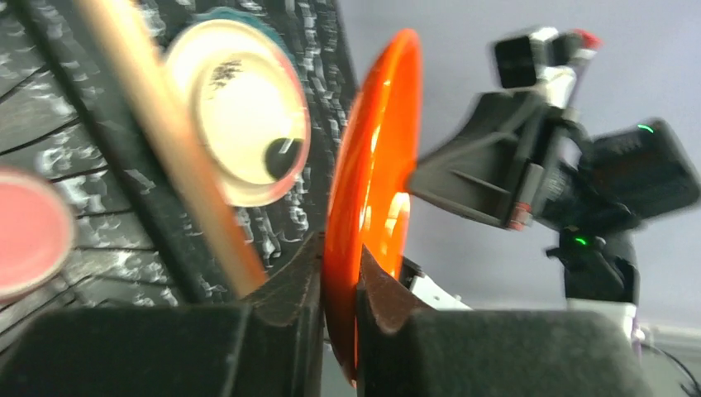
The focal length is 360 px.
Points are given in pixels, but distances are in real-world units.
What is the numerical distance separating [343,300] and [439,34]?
2.051 ft

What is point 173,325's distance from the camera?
0.107 feet

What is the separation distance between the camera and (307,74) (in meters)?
0.567

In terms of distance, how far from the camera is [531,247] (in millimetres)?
689

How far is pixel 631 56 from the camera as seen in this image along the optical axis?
506 mm

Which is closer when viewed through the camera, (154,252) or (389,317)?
(389,317)

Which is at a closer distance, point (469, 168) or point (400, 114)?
point (400, 114)

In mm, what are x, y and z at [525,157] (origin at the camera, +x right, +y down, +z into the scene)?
(129, -31, 252)

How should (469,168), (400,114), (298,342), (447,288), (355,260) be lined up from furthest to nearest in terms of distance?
1. (447,288)
2. (469,168)
3. (400,114)
4. (355,260)
5. (298,342)

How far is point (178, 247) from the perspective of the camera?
369mm

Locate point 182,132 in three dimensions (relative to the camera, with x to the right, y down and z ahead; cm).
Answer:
(-7.4, -3.2, 16.4)

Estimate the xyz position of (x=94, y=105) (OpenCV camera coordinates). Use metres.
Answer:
(-0.218, -0.084, 0.309)

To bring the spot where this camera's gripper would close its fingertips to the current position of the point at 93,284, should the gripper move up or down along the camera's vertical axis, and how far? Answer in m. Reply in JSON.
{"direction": "down", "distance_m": 0.053}

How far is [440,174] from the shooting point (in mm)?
238

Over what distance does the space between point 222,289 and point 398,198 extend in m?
0.279

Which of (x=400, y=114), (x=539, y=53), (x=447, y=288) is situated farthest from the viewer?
(x=447, y=288)

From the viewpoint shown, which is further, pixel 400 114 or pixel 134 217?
pixel 134 217

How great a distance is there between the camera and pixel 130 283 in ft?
1.074

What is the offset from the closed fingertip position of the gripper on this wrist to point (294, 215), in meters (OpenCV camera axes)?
(-0.070, 0.002, 0.377)

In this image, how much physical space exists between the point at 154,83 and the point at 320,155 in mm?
435

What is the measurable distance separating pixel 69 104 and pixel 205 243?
18.0 cm

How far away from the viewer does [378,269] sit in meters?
0.104

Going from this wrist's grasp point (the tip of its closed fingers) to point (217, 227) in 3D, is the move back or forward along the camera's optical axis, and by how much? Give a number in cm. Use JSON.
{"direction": "forward", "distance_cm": 3.2}

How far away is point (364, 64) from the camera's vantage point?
696 mm

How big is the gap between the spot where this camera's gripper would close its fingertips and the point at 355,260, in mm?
46

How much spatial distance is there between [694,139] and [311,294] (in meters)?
0.671

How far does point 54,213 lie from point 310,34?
1.628ft
